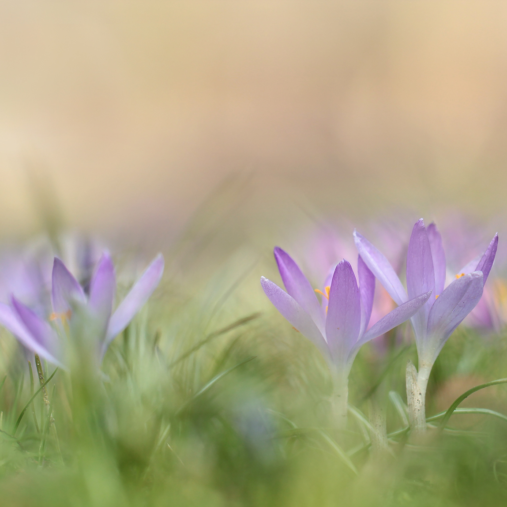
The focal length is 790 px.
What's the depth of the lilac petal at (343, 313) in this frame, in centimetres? 25.9 cm
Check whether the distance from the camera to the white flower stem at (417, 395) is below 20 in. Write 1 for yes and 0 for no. 1
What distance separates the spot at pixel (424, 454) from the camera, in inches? 10.2 in
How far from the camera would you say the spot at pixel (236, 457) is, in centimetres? 28.0 cm
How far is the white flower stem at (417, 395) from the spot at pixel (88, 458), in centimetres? 10.9 cm
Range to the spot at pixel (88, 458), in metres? 0.243 m
